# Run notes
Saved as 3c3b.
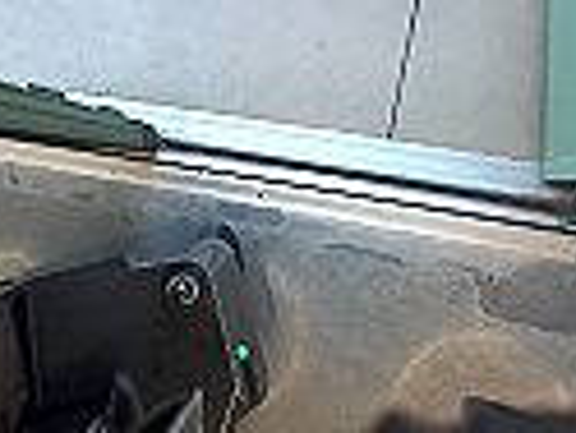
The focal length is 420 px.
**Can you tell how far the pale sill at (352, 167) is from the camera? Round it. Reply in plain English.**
About 95 cm.

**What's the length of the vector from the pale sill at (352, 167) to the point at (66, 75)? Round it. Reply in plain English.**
About 77 cm.

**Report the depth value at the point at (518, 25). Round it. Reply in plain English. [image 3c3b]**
It's 82 cm away.

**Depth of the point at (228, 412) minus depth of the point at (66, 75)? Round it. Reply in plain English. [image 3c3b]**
I'd say -29 cm.

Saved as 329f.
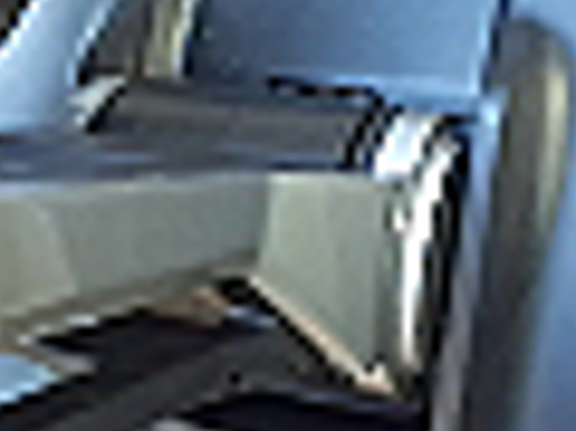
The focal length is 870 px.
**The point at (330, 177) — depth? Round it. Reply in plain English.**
About 29 cm from the camera.

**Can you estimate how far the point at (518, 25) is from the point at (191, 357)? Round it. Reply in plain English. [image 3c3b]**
Somewhere around 89 cm.

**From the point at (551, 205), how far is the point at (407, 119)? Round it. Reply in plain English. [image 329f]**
About 9 cm, straight-line.

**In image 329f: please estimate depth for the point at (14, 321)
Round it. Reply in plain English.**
That's 17 cm.

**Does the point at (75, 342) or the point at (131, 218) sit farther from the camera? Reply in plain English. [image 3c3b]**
The point at (131, 218) sits farther back.

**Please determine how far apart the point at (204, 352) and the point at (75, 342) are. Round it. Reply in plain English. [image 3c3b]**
I get 26 cm.

